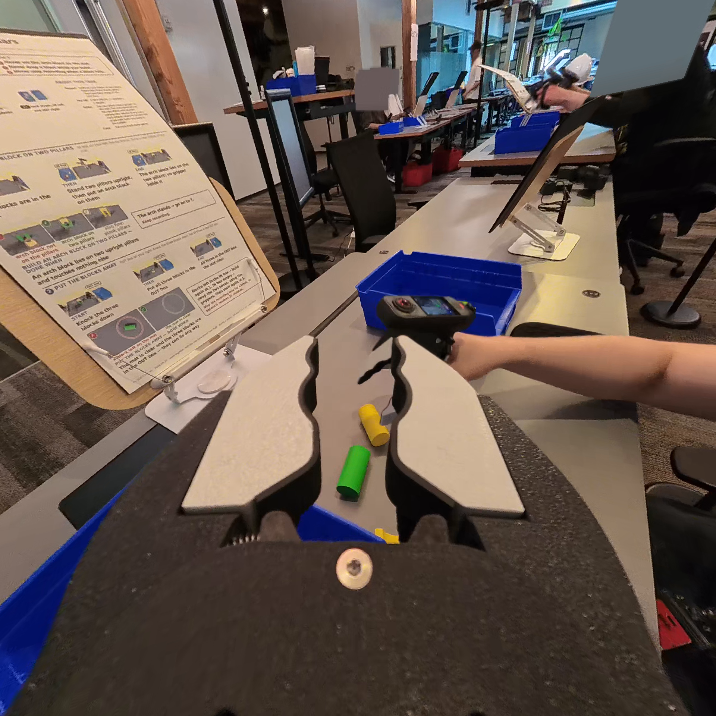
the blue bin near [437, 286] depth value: 748 mm
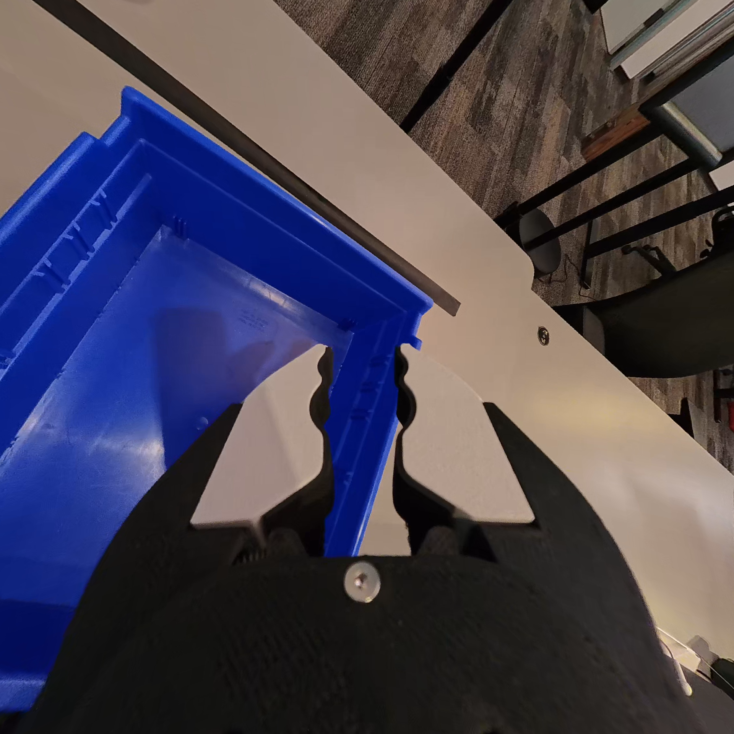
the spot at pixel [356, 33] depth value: 1312 mm
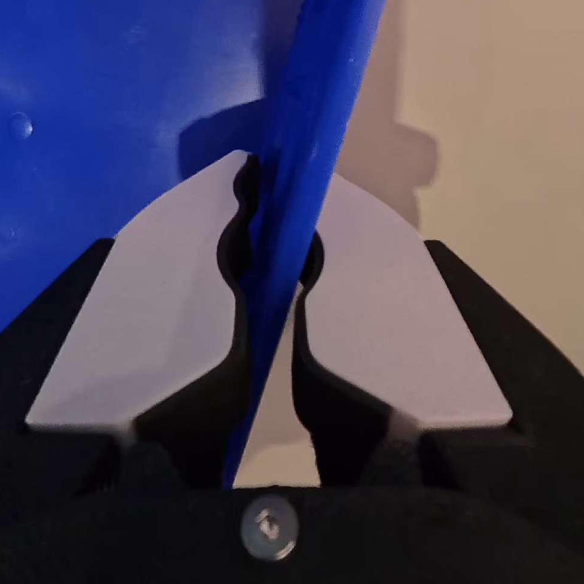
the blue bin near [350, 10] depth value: 71 mm
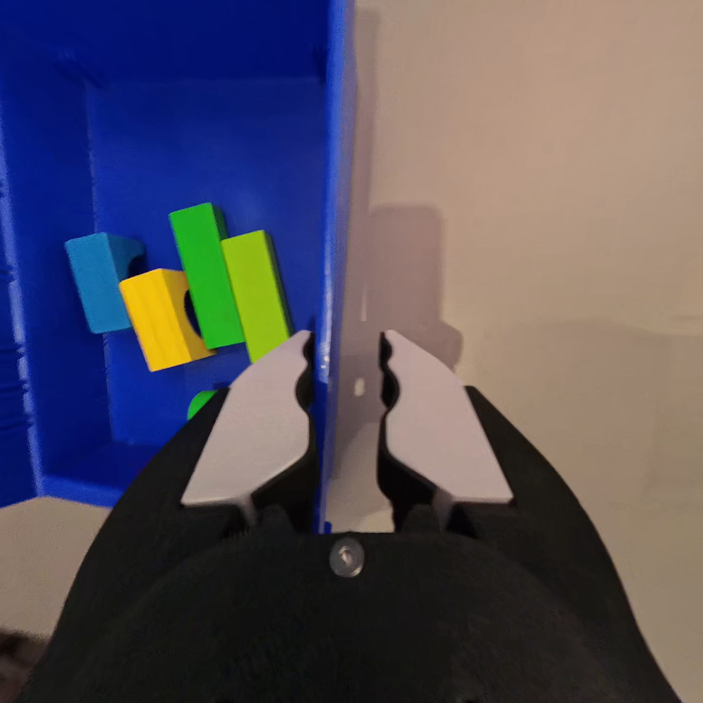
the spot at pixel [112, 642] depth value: 41 mm
